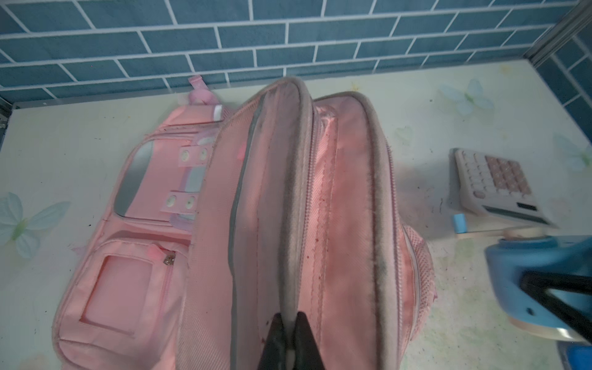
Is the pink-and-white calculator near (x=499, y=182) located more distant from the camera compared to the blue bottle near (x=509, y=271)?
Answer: Yes.
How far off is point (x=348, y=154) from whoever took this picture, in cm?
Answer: Around 11.7 cm.
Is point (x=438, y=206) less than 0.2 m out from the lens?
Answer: No.
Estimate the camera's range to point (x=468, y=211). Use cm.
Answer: Around 36.1 cm.
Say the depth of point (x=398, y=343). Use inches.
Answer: Around 3.5 in.
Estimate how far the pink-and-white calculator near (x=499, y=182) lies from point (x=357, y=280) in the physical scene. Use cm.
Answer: Around 42.8 cm.
